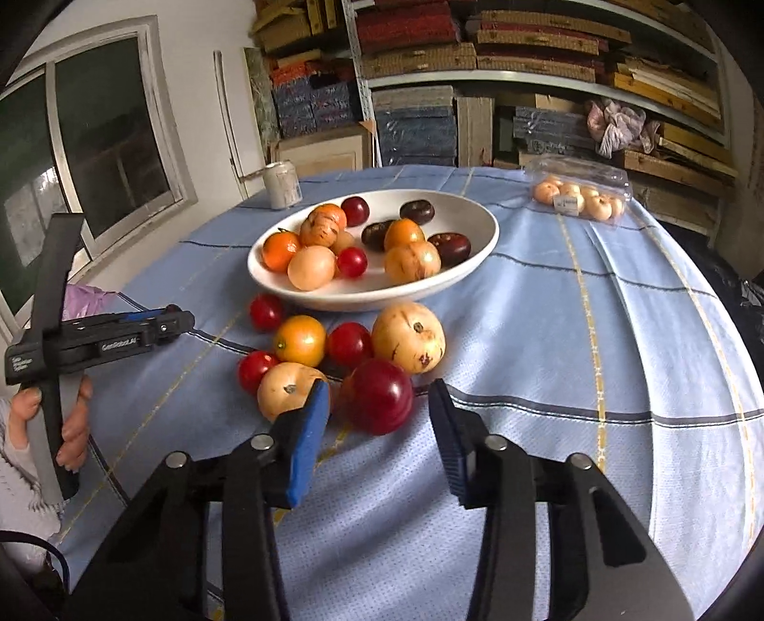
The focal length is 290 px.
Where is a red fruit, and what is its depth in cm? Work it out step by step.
Pixel: (377, 393)
Endpoints: (353, 372), (403, 423)
Size in pixels = sqrt((403 - 353)^2 + (423 - 372)^2) = 71 px
Real size ≈ 3.7 cm
Depth = focal length * real size / size in pixels = 290 * 3.7 / 71 = 15.1 cm
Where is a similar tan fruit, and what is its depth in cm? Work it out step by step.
Pixel: (407, 333)
Endpoints: (376, 320), (444, 353)
Size in pixels = sqrt((444 - 376)^2 + (353 - 320)^2) = 76 px
Real size ≈ 4.6 cm
Depth = focal length * real size / size in pixels = 290 * 4.6 / 76 = 17.6 cm
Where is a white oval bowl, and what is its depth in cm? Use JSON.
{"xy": [457, 214], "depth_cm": 32.6}
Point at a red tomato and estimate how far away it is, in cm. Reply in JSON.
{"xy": [256, 363], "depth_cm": 17.7}
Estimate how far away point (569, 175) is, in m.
0.360
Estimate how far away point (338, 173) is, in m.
0.687
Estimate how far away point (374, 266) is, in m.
0.280
